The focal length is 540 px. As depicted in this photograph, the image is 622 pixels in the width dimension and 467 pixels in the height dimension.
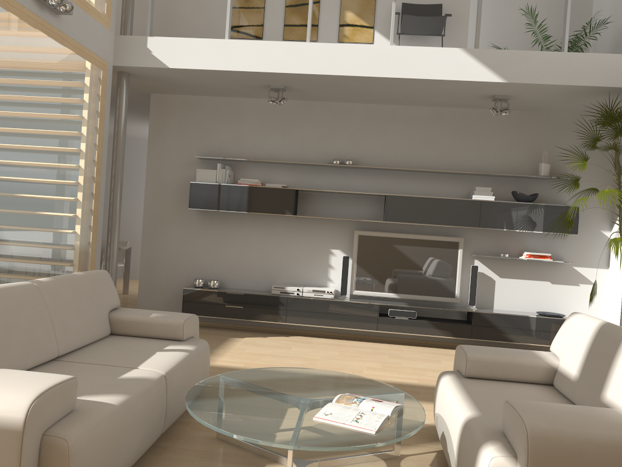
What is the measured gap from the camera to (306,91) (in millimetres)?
5821

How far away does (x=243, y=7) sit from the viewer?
6307 mm

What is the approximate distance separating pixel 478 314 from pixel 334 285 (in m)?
1.61

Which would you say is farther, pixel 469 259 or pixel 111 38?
pixel 469 259

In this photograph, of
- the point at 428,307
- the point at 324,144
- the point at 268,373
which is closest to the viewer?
the point at 268,373

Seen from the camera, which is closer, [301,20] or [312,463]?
[312,463]

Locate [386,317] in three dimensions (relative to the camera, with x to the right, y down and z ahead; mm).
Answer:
(828, 921, 5898)

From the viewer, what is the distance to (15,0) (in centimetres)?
382

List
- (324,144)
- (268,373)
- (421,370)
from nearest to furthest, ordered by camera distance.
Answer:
(268,373)
(421,370)
(324,144)

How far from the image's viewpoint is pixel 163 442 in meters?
2.97

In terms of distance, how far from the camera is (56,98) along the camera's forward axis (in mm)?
4411

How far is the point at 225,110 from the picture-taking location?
250 inches

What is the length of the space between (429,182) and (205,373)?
3.58 m

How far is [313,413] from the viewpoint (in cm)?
253

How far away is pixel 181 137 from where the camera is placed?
6.39 metres

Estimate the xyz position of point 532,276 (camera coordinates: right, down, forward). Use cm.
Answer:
(248, 48, 604)

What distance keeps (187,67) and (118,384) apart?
355 cm

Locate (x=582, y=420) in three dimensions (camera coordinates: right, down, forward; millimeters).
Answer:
(1043, 718, 2072)

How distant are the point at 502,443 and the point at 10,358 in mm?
2251

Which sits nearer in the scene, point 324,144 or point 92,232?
point 92,232

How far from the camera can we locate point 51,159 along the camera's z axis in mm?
4393

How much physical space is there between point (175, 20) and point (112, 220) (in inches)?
101

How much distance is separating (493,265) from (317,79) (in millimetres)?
2833
